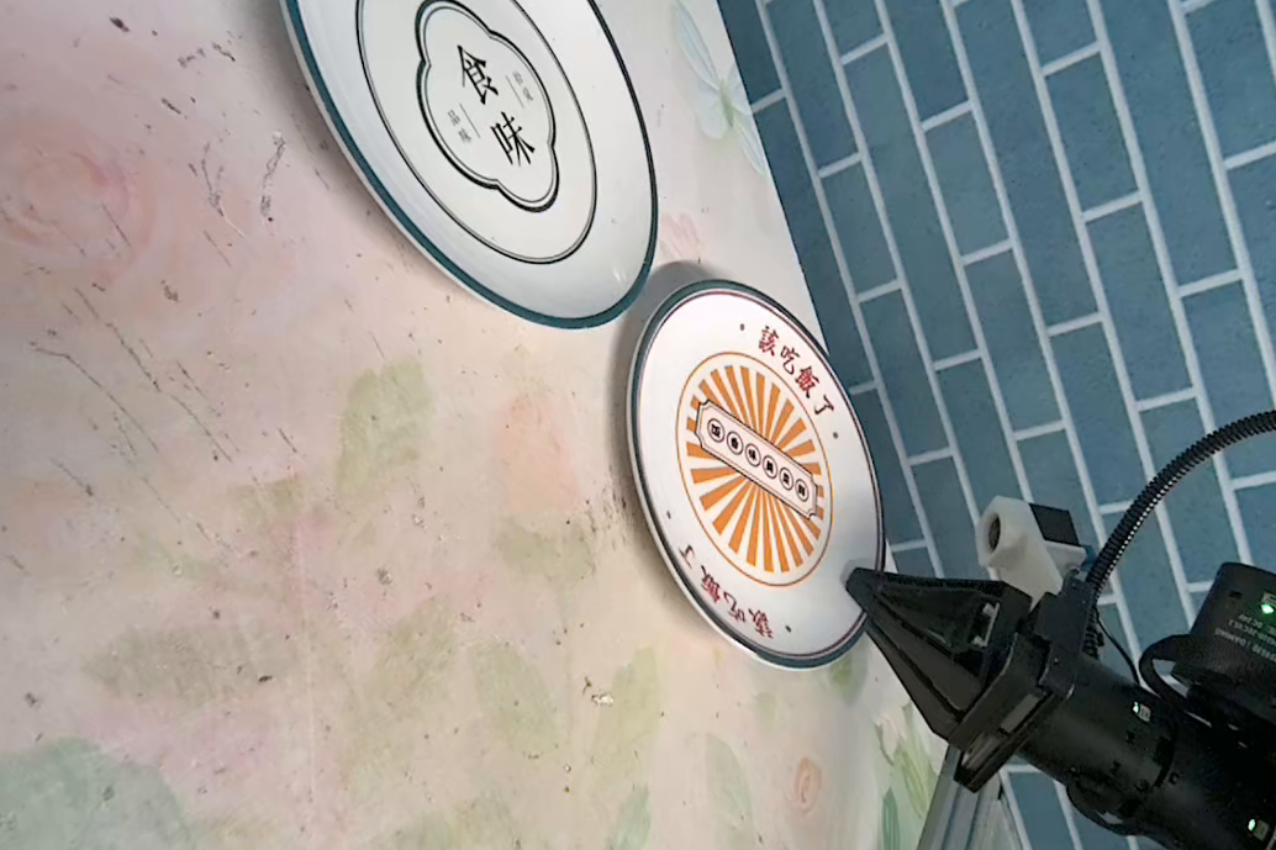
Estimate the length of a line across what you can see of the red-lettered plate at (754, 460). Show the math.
Physical size ≈ 19.2 cm
Edge pixels: (681, 290), (828, 660)
Size in pixels = √((828 − 681)² + (660 − 290)²) = 398 px
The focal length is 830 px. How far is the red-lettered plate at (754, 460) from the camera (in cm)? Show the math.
Distance from the camera = focal length × physical size ÷ size in pixels = 830 × 19.2 ÷ 398 = 40.0 cm
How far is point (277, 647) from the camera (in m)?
0.208
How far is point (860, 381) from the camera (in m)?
0.656
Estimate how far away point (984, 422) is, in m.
0.622
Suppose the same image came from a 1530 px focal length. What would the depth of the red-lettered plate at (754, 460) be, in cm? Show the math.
Distance from the camera = focal length × physical size ÷ size in pixels = 1530 × 19.2 ÷ 398 = 73.8 cm
